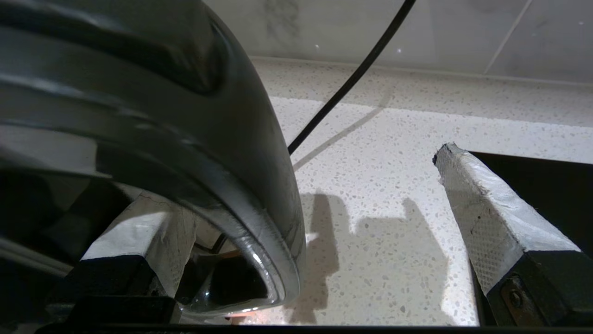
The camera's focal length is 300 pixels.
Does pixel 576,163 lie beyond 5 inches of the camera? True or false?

True.

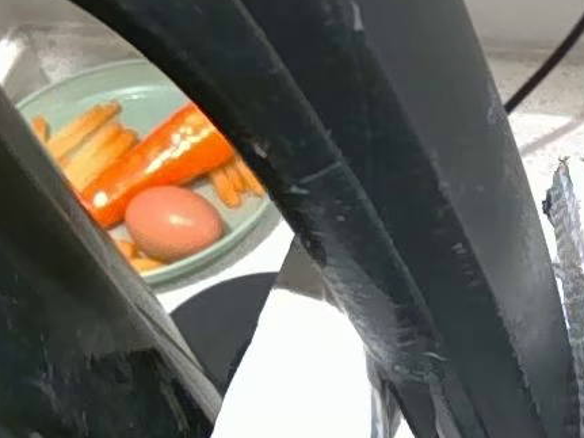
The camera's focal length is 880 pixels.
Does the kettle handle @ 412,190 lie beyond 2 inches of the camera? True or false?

True.

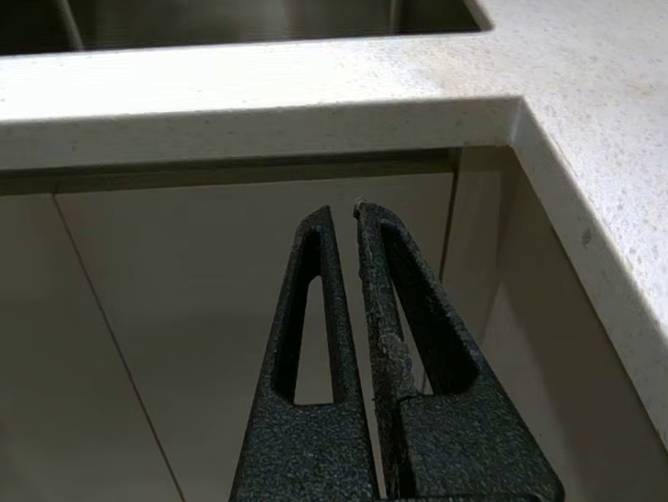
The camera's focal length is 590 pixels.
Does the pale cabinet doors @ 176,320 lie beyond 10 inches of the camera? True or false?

True.

